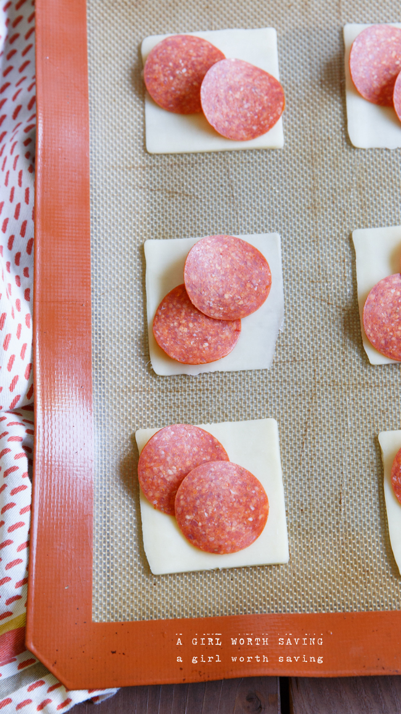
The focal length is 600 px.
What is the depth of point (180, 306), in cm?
23.2
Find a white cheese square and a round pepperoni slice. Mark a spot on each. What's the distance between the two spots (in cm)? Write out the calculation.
White cheese square: at (253, 459), depth ≈ 23.1 cm
Round pepperoni slice: at (221, 508), depth ≈ 22.2 cm
Offset across the image ≈ 2.1 cm
Depth offset = 23.1 - 22.2 = 0.9 cm
Straight-line distance = √(offset across the image² + depth offset²) = √(2.1² + 0.9²) = 2.3 cm
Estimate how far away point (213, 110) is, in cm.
23.7
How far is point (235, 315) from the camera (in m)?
0.229
